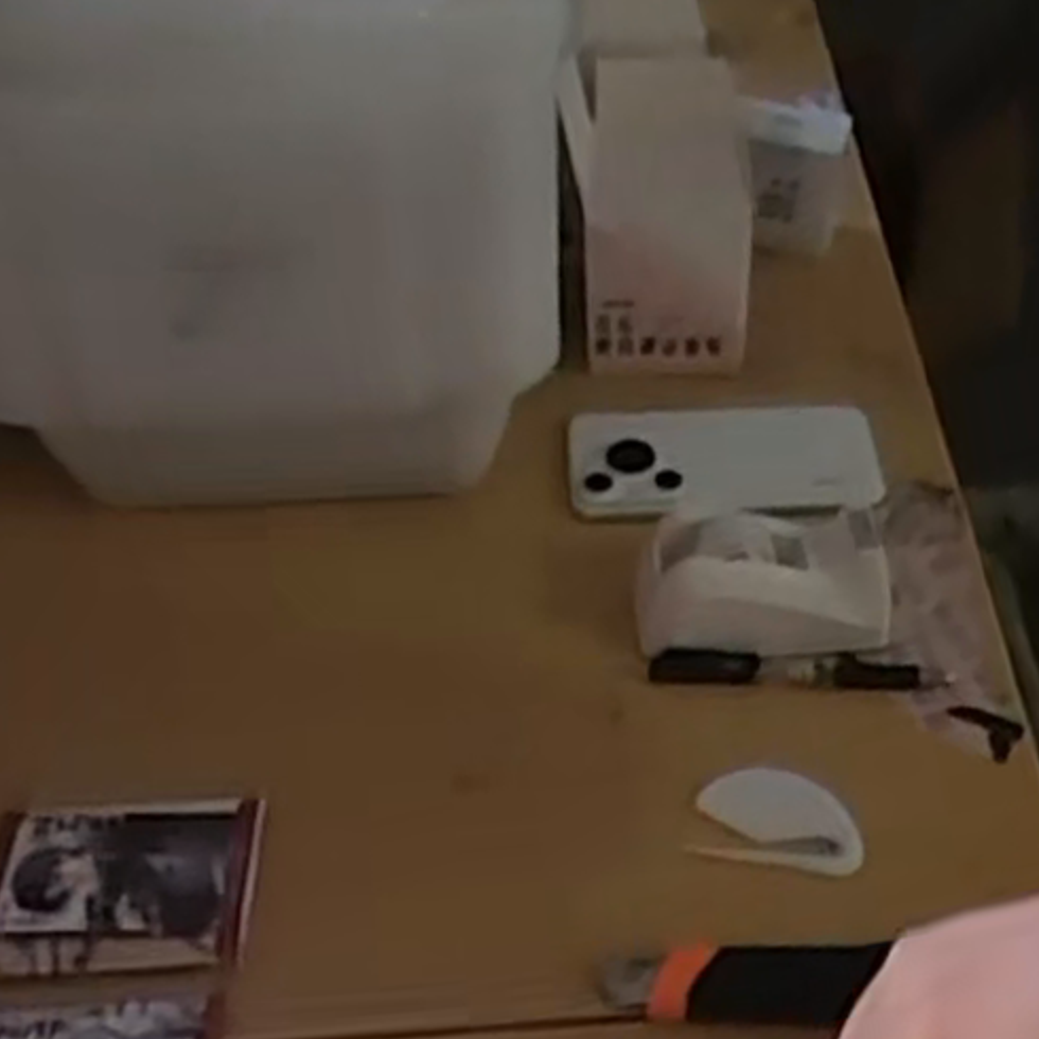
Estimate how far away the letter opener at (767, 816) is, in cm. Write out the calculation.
Edge pixels: (693, 805), (862, 833)
True size across the line of sight: about 7.3 cm
Apparent size = sqrt((862 - 693)^2 + (833 - 805)^2) = 171 px
Focal length: about 1570 px
Depth = focal length * true size / apparent size = 1570 * 7.3 / 171 = 67.0 cm
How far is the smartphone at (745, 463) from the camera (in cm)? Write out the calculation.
Edge pixels: (566, 470), (879, 457)
True size across the line of sight: about 16.1 cm
Apparent size = sqrt((879 - 566)^2 + (470 - 457)^2) = 313 px
Depth = focal length * true size / apparent size = 1570 * 16.1 / 313 = 80.8 cm
